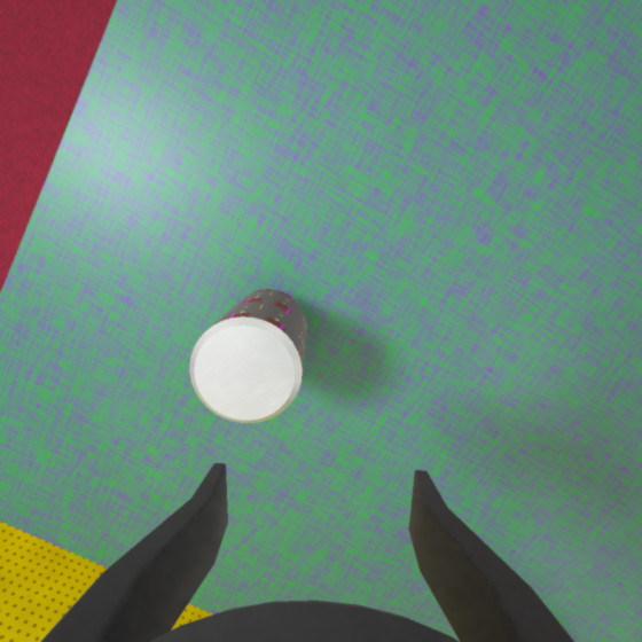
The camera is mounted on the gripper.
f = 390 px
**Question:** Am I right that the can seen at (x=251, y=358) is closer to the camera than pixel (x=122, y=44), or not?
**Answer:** yep

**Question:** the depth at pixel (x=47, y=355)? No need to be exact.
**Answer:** 14 inches

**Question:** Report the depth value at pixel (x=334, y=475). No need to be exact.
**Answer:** 15 inches

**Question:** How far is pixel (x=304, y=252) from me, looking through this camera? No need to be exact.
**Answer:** 13 inches

